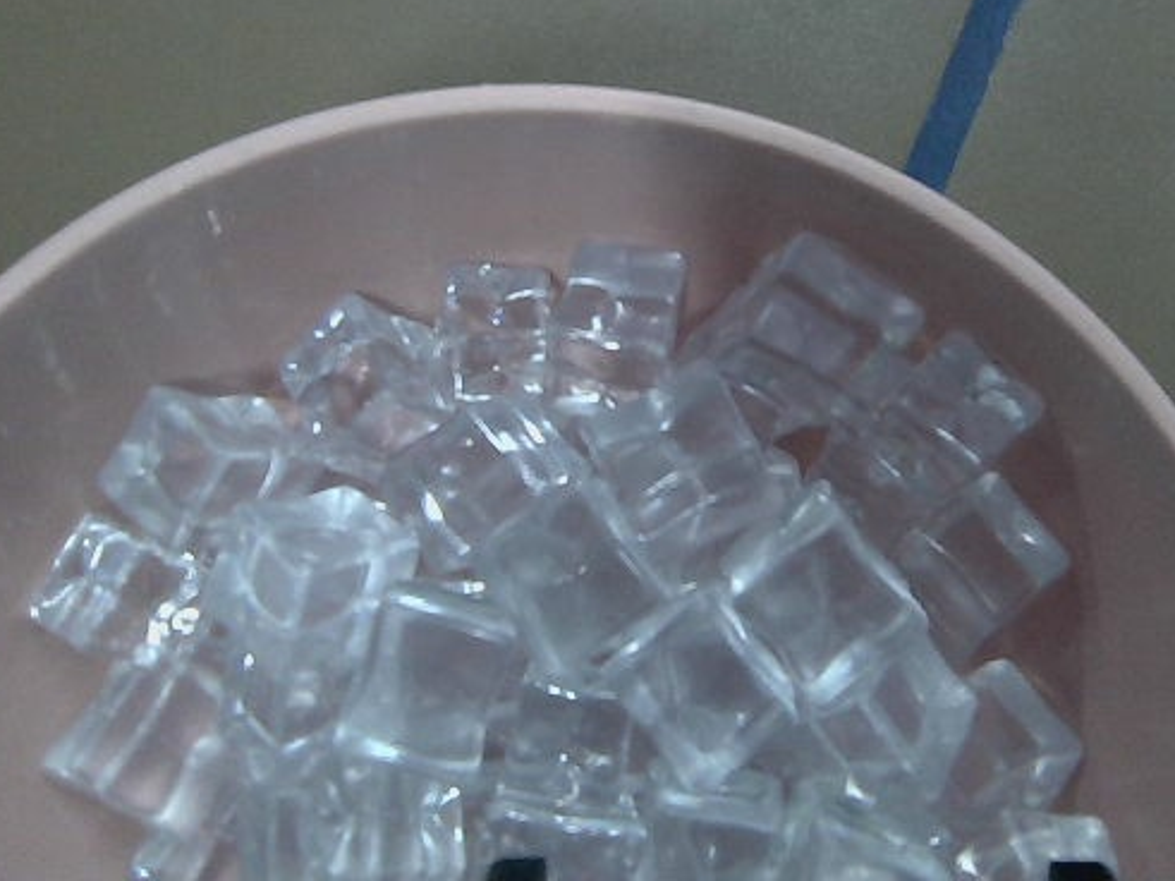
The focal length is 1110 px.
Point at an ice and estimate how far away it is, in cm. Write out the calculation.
Location: (443, 647)
Edge pixels: (402, 768), (463, 596)
Apparent span = sqrt((463 - 402)^2 + (768 - 596)^2) = 182 px
Actual span: about 2.7 cm
Depth = focal length * actual span / apparent span = 1110 * 2.7 / 182 = 16.5 cm
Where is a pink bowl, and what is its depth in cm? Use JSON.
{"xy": [187, 281], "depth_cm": 15.9}
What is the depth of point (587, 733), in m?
0.172
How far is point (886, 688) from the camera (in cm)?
17.4
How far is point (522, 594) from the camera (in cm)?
17.5
